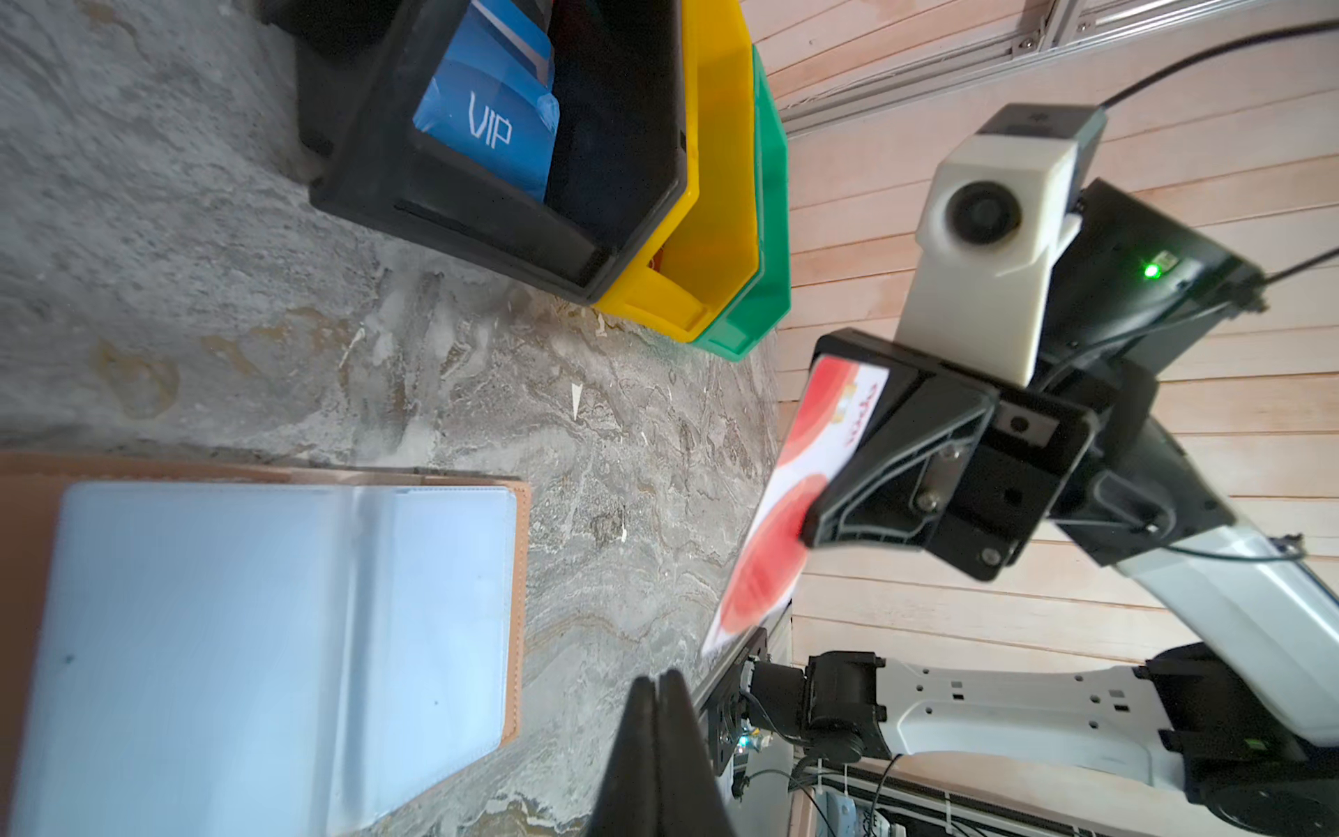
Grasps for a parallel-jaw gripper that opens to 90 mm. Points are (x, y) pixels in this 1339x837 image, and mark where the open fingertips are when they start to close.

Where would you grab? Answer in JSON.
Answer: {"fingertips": [[346, 688], [516, 599]]}

